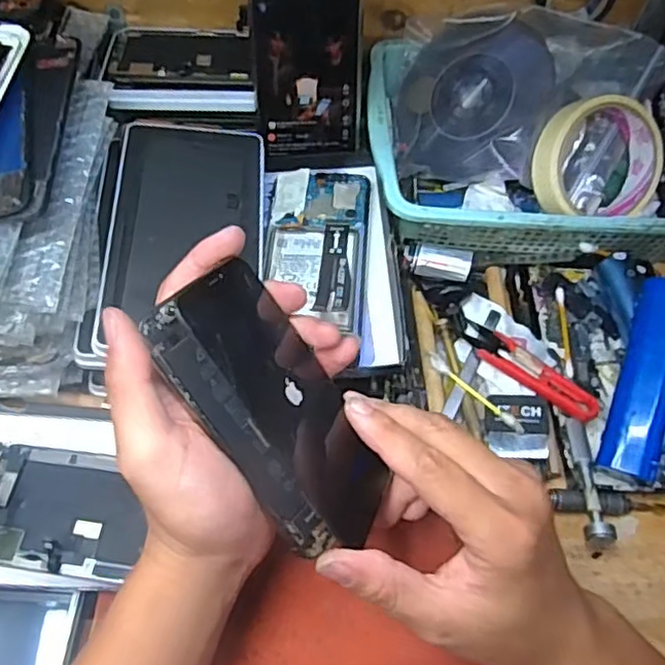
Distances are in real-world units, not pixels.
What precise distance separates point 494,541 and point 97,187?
0.33m

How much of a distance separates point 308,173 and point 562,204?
183 millimetres

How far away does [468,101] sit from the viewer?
0.50m

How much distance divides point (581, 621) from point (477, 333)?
7.98 inches

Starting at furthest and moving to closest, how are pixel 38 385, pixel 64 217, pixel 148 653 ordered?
pixel 38 385, pixel 64 217, pixel 148 653

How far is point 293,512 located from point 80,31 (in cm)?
37.8

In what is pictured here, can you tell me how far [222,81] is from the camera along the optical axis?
0.47m

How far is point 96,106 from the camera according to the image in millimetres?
391

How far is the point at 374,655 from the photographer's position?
1.193 ft

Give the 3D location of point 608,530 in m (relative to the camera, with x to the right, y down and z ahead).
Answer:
(0.160, 0.114, 0.386)

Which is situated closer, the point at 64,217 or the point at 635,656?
the point at 635,656

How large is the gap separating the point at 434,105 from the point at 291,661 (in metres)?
0.41

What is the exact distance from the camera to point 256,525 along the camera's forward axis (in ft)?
0.97

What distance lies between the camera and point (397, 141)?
519 mm

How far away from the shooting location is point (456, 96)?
0.50 meters

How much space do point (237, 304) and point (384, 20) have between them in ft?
1.10

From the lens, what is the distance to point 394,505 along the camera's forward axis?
1.142ft

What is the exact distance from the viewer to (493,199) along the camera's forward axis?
1.596 ft

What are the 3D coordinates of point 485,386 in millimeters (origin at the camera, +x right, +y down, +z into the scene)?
(105, 36, 450)

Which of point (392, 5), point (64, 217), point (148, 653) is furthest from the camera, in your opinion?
point (392, 5)

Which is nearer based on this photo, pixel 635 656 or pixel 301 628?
pixel 635 656

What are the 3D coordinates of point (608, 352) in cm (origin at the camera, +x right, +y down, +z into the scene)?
(20.0, 1.4, 47.8)

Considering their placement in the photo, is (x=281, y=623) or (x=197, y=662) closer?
(x=197, y=662)
